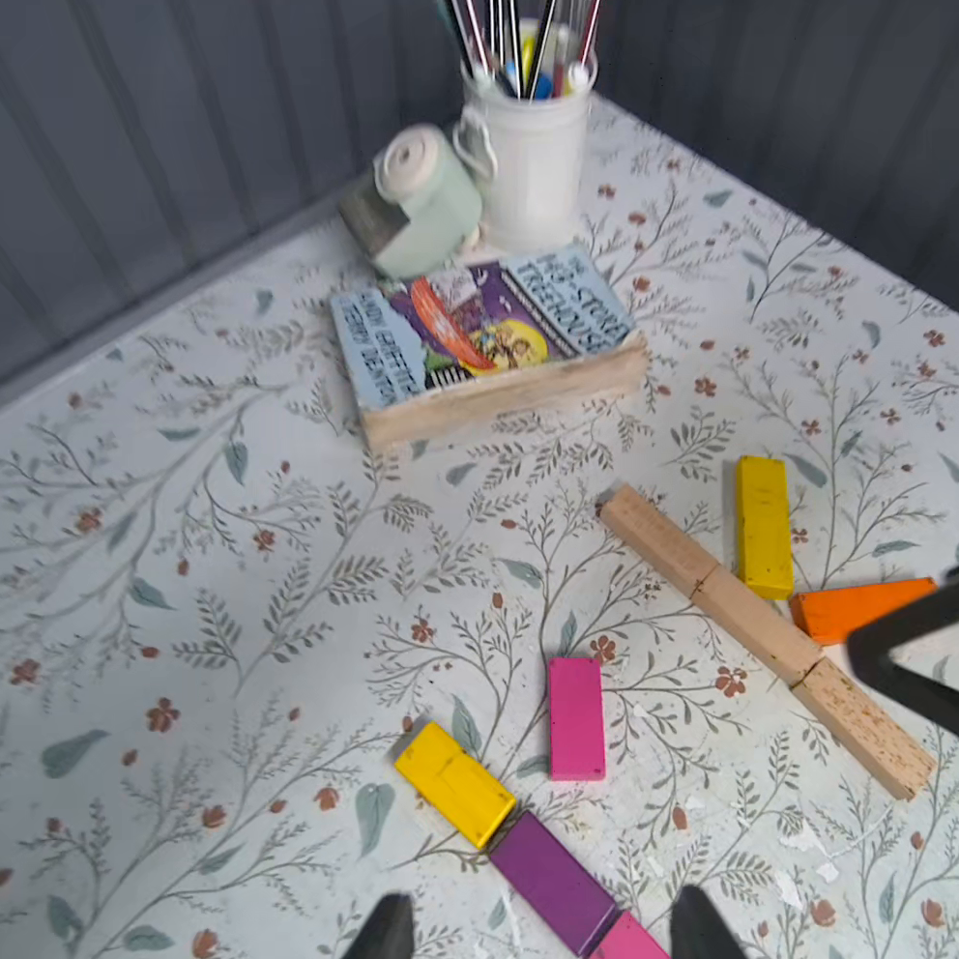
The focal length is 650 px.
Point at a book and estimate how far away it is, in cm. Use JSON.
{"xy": [470, 342], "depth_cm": 44.2}
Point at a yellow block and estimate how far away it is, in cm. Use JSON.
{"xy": [456, 785], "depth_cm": 32.8}
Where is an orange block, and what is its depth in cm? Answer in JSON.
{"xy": [830, 612], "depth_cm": 38.5}
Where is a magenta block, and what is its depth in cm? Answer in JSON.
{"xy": [579, 749], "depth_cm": 34.0}
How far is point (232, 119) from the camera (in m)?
0.462
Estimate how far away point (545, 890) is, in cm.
30.9
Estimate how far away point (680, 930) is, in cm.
8.7
